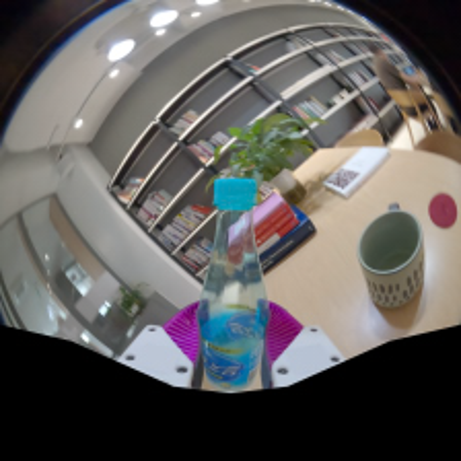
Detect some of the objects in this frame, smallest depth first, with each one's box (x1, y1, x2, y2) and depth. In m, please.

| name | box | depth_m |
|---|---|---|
| dark blue book | [259, 206, 317, 272] | 0.420 |
| white QR code card | [323, 146, 389, 198] | 0.425 |
| red book | [255, 204, 294, 239] | 0.427 |
| red book | [255, 214, 298, 247] | 0.431 |
| red book | [257, 216, 298, 253] | 0.447 |
| red book | [253, 193, 288, 230] | 0.468 |
| green potted plant | [208, 113, 313, 204] | 0.520 |
| wooden chair | [335, 130, 385, 148] | 0.632 |
| green potted plant | [117, 284, 146, 319] | 2.081 |

